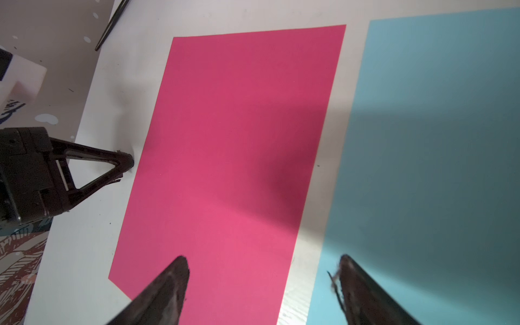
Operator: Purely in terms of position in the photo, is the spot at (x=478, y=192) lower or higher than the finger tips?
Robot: Higher
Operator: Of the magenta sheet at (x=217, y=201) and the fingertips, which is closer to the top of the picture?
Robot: The magenta sheet at (x=217, y=201)
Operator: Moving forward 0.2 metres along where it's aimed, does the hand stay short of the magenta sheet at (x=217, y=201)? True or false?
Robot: False
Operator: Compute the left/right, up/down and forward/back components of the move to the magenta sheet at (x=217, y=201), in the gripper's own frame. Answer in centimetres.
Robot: Left by 4.8 centimetres, down by 2.5 centimetres, forward by 8.1 centimetres
